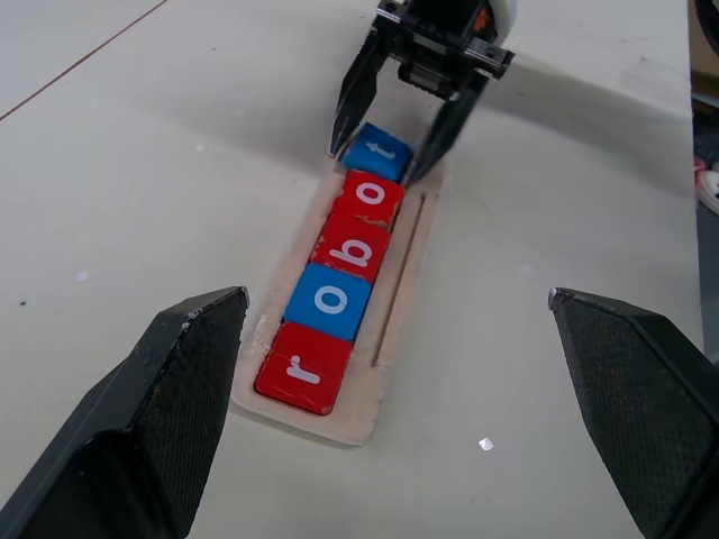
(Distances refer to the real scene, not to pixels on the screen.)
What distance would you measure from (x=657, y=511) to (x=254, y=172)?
22.1cm

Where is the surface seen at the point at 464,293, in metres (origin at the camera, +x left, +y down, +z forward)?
(-0.051, 0.011, 0.218)

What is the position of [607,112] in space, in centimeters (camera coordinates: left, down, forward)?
(-18.1, -11.6, 32.1)

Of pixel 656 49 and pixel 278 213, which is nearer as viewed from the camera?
pixel 278 213

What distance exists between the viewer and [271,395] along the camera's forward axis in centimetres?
17.2

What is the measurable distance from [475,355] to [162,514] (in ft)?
0.525

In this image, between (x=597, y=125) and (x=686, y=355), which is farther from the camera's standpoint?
(x=597, y=125)

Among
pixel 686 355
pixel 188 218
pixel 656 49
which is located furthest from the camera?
pixel 656 49

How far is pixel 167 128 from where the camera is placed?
9.72 inches

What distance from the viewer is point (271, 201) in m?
0.231

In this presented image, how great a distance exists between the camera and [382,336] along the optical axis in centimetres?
19.6

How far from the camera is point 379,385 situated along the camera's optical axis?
185 millimetres

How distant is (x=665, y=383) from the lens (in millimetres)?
65

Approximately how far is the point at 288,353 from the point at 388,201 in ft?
0.326

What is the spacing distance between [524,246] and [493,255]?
20 mm

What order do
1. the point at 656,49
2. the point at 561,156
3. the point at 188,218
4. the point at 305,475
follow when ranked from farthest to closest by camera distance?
the point at 656,49 > the point at 561,156 > the point at 188,218 > the point at 305,475

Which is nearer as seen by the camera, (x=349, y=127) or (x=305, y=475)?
(x=305, y=475)

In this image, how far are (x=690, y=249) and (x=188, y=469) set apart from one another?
29.3cm

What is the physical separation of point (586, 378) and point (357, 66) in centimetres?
21.8

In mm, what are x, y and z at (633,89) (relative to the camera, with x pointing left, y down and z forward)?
(-215, -144, 345)

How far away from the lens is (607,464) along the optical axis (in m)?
0.080

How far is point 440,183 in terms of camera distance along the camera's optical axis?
252 millimetres

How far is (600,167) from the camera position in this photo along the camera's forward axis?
28.5cm
